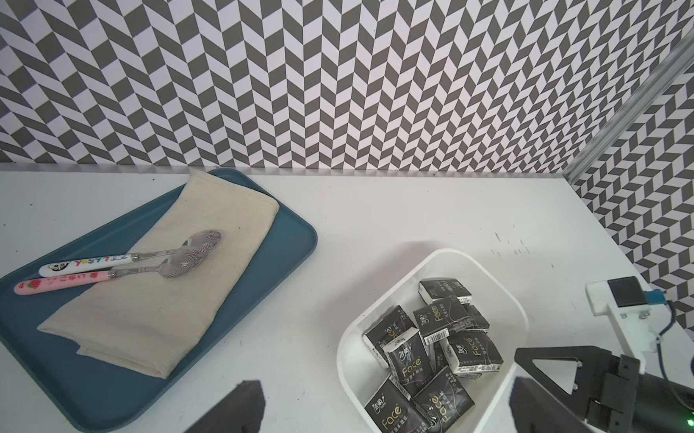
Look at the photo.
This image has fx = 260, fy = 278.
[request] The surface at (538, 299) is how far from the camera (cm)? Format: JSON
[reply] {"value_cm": 42.8}
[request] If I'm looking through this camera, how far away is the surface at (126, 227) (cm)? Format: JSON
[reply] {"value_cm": 39.7}
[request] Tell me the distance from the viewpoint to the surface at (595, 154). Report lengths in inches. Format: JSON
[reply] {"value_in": 24.4}
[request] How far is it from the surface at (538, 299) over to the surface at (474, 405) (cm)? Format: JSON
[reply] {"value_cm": 47.2}
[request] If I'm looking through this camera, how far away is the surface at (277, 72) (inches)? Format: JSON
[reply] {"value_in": 15.6}
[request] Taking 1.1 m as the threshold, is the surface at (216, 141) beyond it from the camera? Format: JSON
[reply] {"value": false}
